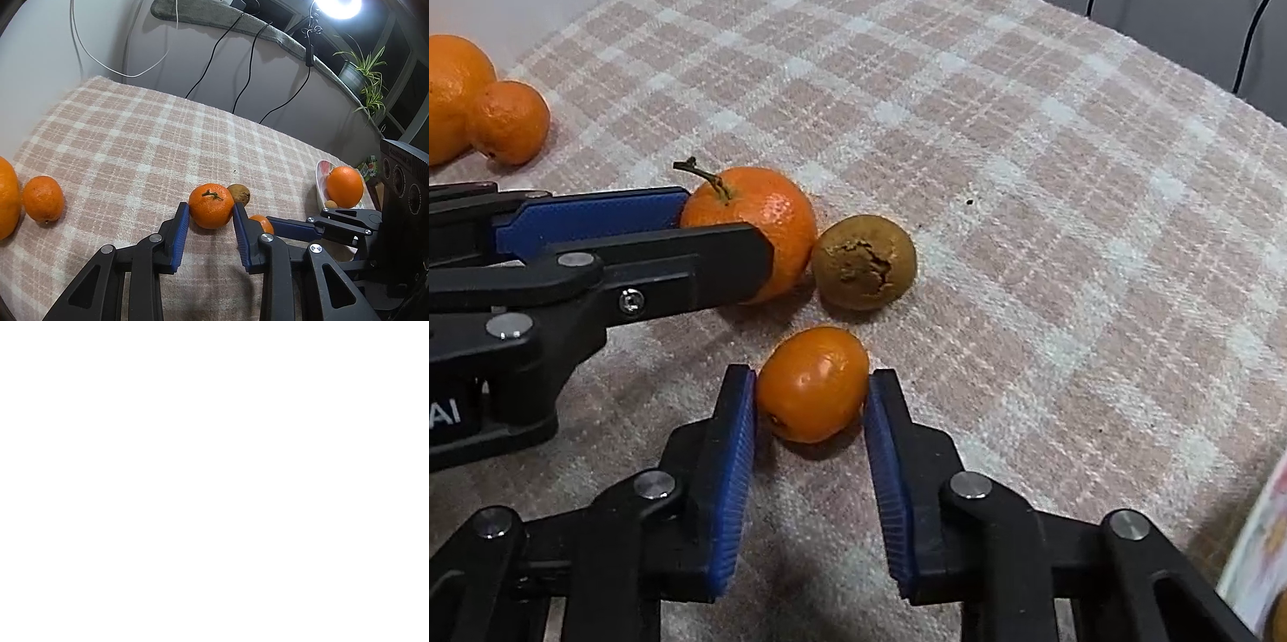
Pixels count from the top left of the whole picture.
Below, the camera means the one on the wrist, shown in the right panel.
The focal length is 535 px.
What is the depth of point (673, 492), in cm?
7.6
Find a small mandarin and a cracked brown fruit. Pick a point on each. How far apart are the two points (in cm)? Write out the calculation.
Small mandarin: at (812, 381), depth ~ 11.2 cm
Cracked brown fruit: at (865, 261), depth ~ 13.3 cm
Gap in the image plane ~ 2.9 cm
Depth gap = 13.3 - 11.2 = 2.1 cm
Straight-line distance = sqrt(gap in the image plane**2 + depth gap**2) = sqrt(2.9**2 + 2.1**2) = 3.6 cm
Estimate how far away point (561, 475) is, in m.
0.13
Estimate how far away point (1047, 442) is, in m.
0.12
